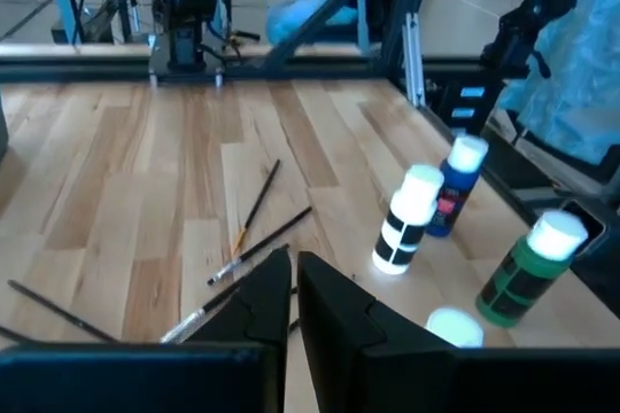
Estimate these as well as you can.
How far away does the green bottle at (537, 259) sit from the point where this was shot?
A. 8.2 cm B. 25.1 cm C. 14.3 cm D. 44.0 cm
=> B
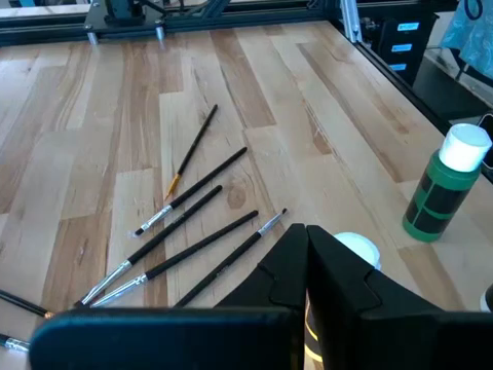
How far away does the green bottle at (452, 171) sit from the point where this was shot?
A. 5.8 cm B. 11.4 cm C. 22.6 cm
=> C
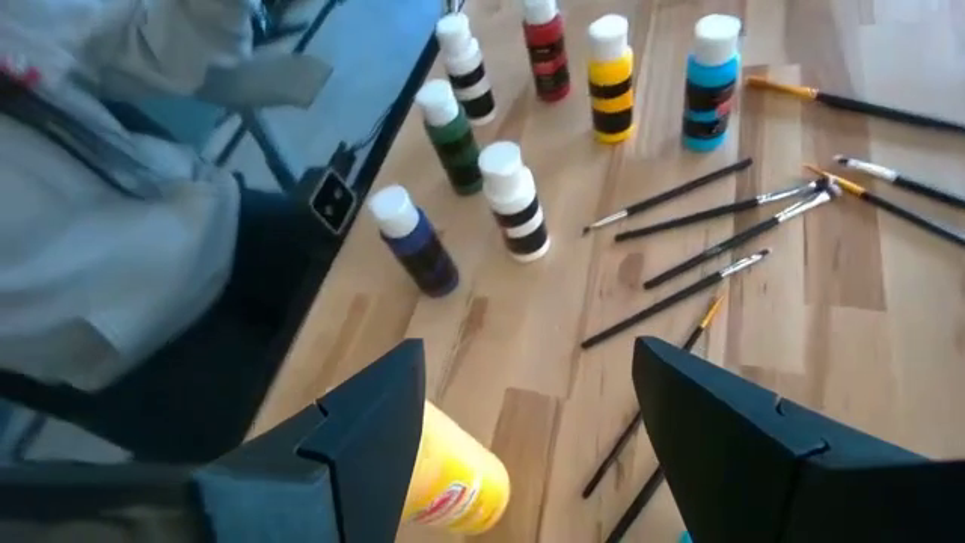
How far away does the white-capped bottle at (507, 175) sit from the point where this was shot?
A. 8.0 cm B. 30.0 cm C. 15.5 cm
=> B
